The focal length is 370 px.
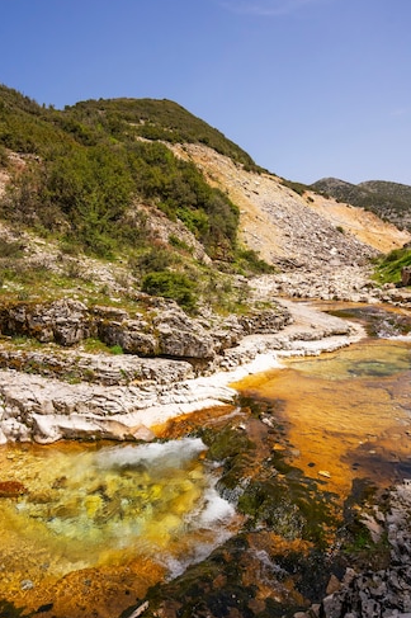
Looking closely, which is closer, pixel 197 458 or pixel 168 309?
pixel 197 458

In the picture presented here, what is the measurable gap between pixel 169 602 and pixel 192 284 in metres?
17.0

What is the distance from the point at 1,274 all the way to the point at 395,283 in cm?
3411

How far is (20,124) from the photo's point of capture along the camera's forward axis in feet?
99.2

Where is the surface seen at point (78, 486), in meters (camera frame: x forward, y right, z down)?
(9.30, -3.23, 4.53)

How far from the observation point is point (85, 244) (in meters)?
22.5

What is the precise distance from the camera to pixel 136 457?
10589 mm

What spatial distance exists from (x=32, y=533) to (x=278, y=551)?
5.20m

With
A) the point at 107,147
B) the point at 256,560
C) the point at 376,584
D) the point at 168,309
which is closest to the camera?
the point at 376,584

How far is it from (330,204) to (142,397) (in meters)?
66.1

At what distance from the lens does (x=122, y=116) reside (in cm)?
5738

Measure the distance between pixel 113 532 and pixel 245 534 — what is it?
2.83 m

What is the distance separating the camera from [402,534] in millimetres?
6717

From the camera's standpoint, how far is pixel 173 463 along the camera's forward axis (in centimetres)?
1027

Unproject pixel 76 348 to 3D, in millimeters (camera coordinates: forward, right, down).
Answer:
(15051, -5118, 1607)

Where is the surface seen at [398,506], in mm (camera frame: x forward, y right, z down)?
(7638, 4200, 4290)

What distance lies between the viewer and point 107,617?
5.84 meters

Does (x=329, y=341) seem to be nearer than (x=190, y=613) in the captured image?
No

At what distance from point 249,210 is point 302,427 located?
43.9 m

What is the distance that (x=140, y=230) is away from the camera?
26.9m

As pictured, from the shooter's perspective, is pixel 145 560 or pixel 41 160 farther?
pixel 41 160

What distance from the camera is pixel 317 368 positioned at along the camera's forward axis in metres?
17.8

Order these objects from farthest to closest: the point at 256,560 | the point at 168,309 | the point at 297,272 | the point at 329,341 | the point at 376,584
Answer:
the point at 297,272 → the point at 329,341 → the point at 168,309 → the point at 256,560 → the point at 376,584
